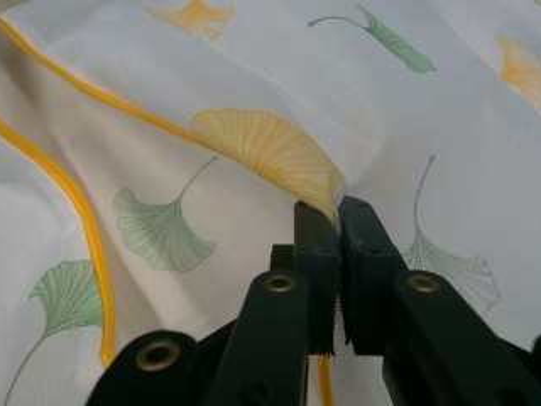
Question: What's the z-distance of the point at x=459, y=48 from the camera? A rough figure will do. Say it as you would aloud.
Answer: Twenty-three centimetres.

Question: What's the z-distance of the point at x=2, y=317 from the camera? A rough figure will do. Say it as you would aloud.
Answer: Sixteen centimetres.

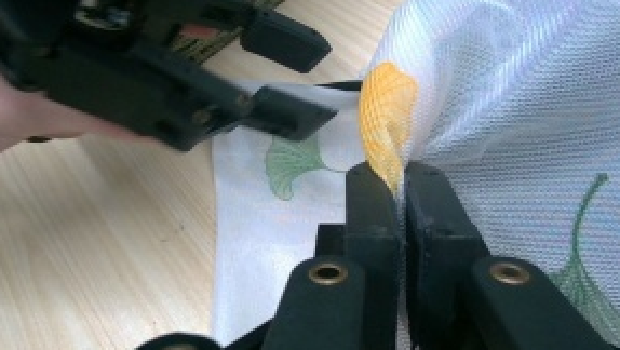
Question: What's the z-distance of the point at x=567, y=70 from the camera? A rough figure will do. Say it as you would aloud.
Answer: Sixteen centimetres.

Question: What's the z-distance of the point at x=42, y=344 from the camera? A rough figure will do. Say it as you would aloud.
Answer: Twenty-five centimetres.

